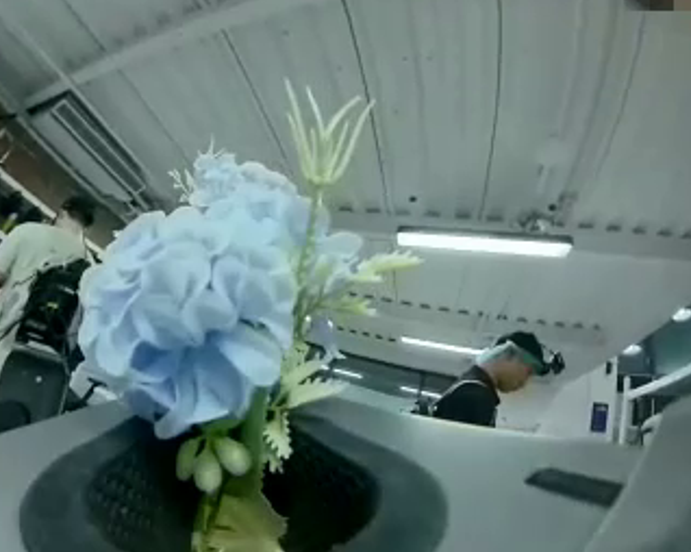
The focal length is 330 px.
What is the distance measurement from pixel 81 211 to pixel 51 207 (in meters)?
2.087

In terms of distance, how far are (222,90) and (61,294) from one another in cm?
173.1

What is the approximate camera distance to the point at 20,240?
908 millimetres

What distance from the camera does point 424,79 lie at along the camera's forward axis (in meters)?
1.727

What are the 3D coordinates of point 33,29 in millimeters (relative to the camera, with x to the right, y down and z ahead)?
(-2261, -1944, 1311)

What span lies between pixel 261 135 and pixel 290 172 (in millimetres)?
441

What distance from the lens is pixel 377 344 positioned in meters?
5.263

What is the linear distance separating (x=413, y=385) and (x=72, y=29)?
5832 mm

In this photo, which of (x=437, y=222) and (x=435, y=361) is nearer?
(x=437, y=222)

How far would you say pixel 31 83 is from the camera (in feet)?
5.965

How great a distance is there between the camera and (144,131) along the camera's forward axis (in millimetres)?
2392

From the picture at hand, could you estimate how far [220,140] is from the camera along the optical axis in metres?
2.416

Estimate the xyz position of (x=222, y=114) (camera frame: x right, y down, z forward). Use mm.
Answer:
(-853, -1216, 2147)

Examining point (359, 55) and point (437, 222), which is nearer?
point (359, 55)

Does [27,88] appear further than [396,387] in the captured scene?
No

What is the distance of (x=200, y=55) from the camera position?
65.83 inches

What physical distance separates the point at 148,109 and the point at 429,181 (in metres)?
2.325

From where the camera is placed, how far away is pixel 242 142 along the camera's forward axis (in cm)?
240.9

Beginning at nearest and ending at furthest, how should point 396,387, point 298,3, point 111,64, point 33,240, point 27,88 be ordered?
1. point 33,240
2. point 298,3
3. point 111,64
4. point 27,88
5. point 396,387

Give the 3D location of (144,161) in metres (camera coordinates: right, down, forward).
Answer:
(-2.034, -1.188, 2.833)

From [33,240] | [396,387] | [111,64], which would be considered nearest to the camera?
[33,240]

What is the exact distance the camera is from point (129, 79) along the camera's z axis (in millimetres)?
1847

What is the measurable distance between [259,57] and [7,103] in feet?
8.515
